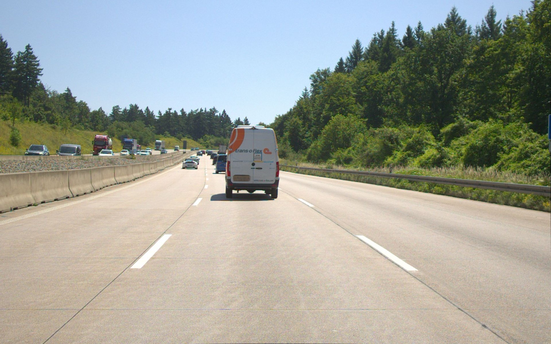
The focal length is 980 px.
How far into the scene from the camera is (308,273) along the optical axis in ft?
43.0

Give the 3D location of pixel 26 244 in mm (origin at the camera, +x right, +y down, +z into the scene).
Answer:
(-4228, 1289, 16839)

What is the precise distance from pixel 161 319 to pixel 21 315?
1374mm

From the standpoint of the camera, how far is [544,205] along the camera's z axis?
30562 millimetres

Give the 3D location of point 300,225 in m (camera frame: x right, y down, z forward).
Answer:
(0.60, 1.28, 22.25)

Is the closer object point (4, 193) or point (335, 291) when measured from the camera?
point (335, 291)

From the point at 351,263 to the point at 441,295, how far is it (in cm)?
349

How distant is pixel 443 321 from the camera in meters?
9.26

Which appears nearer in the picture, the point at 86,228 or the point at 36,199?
the point at 86,228

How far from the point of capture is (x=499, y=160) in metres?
55.9

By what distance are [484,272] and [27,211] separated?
15866 mm

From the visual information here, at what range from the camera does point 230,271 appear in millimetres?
13289

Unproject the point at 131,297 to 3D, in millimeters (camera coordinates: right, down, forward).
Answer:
(-1539, 1394, 10650)

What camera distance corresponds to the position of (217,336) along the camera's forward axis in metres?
8.42

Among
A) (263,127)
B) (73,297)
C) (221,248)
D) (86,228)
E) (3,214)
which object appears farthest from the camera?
(263,127)

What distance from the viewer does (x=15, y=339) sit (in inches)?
325

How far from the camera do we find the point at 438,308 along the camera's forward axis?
10083 millimetres

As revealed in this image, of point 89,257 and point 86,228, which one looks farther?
point 86,228

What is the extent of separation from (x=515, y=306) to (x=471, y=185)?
31.3 meters

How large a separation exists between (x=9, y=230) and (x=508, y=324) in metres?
13.2

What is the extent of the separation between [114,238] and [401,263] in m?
6.18

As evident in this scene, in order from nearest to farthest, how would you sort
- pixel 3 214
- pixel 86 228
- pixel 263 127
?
pixel 86 228
pixel 3 214
pixel 263 127

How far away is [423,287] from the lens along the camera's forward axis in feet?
38.2
